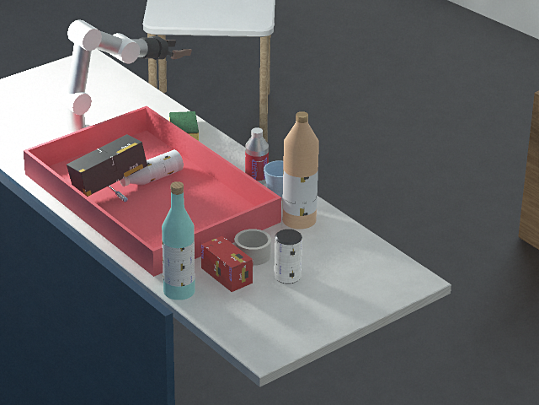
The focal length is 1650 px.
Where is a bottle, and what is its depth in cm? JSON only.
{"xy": [256, 156], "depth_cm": 435.5}
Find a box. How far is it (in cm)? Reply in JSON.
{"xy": [107, 164], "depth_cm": 427.1}
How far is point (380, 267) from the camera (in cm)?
409.0
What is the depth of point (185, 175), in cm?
443.9
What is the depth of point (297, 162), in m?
4.125
